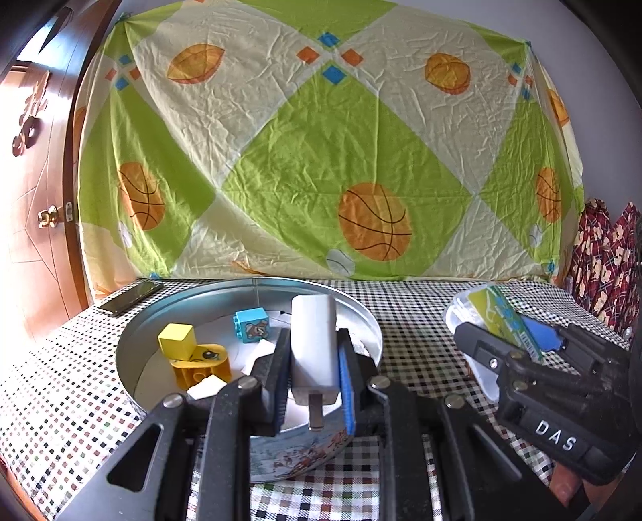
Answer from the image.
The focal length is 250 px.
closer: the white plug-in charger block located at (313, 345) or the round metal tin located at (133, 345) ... the white plug-in charger block
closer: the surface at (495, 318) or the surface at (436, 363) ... the surface at (495, 318)
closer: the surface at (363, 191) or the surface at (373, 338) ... the surface at (373, 338)
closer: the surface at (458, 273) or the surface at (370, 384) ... the surface at (370, 384)
